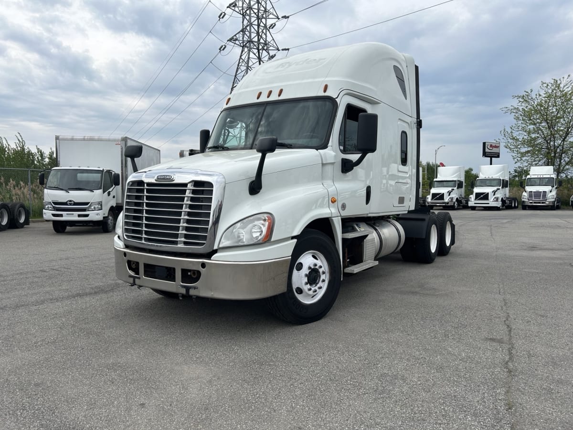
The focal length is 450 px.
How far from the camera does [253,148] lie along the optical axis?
5594mm

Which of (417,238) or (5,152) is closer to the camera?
(417,238)

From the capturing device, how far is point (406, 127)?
7773 millimetres

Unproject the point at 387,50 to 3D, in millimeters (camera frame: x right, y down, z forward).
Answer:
(1601, -2613, 7117)

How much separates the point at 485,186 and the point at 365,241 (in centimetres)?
3345

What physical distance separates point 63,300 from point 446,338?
4.80 m

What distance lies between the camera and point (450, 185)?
36688 millimetres

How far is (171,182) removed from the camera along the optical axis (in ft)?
14.6

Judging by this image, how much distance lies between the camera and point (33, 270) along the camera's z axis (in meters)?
8.16

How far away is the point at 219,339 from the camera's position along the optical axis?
14.6 feet

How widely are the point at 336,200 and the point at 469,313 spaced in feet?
6.87

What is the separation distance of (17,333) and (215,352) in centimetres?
222

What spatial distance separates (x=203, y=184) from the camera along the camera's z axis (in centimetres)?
432

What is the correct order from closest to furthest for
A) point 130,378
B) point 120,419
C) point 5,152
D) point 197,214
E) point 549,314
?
point 120,419, point 130,378, point 197,214, point 549,314, point 5,152

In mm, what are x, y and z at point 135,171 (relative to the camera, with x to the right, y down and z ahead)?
(-1786, -518, 5297)

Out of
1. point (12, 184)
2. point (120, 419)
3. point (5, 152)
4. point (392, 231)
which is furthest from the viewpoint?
point (5, 152)

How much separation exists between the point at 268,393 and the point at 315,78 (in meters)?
4.06

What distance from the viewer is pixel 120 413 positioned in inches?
119

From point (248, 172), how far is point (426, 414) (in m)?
2.68

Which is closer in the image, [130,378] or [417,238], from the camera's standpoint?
[130,378]

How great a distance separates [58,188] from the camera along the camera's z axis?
1520cm

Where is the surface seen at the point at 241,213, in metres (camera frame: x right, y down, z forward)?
(-0.43, -0.02, 4.33)

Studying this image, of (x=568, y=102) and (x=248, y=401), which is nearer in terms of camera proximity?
(x=248, y=401)
